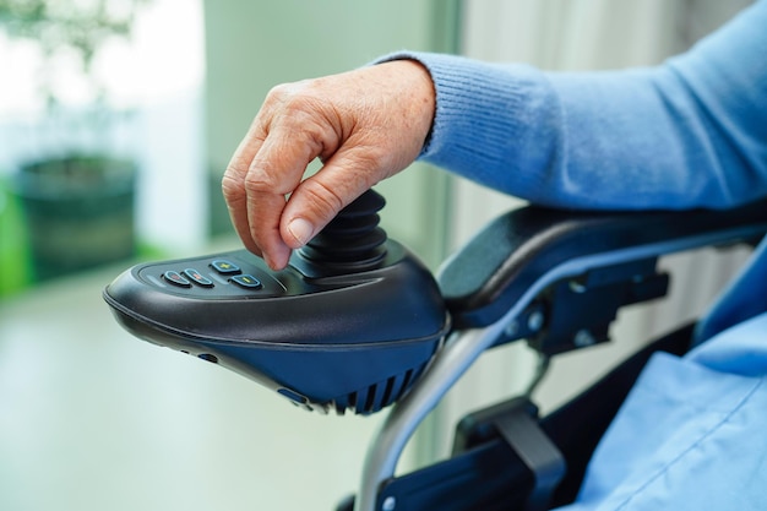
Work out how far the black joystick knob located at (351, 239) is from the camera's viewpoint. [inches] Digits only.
22.9

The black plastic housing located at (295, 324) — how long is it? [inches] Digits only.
6.6

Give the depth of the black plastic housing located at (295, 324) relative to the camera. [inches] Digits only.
21.4

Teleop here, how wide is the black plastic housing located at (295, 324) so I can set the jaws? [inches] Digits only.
2.7

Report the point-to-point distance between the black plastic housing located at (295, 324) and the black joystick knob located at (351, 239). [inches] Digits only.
2.4

